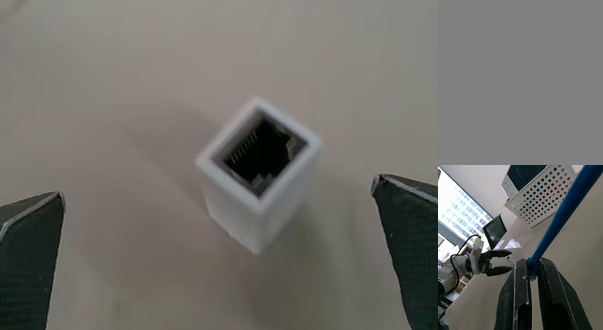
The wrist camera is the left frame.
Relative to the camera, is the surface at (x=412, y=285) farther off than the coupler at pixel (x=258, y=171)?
no
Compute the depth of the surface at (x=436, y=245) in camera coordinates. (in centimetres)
Approximately 8.1 cm.
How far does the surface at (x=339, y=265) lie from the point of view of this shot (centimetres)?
The depth is 11.8 cm.
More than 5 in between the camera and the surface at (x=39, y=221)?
no
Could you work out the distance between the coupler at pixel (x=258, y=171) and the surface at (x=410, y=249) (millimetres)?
The distance is about 43 mm.
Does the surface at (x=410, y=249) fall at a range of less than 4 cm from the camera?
no
